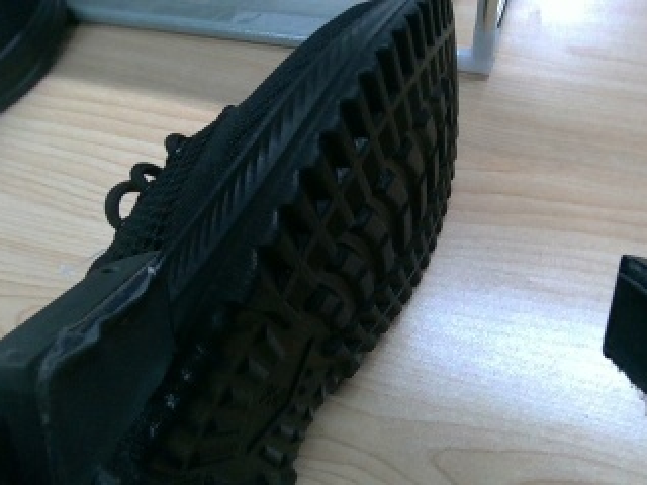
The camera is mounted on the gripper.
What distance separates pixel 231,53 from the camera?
11.4in
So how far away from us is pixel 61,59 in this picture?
12.6in
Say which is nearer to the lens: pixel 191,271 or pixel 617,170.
pixel 191,271
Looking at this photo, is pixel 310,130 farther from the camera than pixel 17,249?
no
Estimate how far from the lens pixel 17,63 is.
11.8in
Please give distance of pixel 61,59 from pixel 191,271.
12.1in
